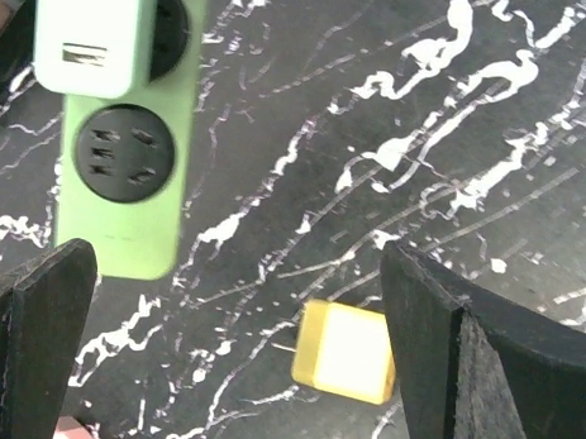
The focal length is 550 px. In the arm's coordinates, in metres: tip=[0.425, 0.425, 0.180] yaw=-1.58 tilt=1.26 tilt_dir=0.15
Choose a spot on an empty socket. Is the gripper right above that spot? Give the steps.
Empty socket: pixel (125, 154)
Spot straight below the gripper: (361, 307)
Gap right in the picture ≈ -0.050 m
Gap up in the picture ≈ 0.044 m
Picture right, in the arm's axes = (cos(yaw), sin(yaw)) = (cos(-1.58), sin(-1.58)) = (-0.009, -1.000)
Picture up, in the arm's axes = (-sin(yaw), cos(yaw)) = (1.000, -0.009)
Move = gap right × picture right + gap up × picture up = -0.050 × (-0.009, -1.000) + 0.044 × (1.000, -0.009) = (0.044, 0.050) m
Goal = tip + move = (0.425, 0.425) + (0.044, 0.050) = (0.469, 0.475) m
Length of the move = √(0.044² + 0.050²) = 0.067 m
Lined up (within 0.02 m)? 0.067 ≥ 0.02, so no
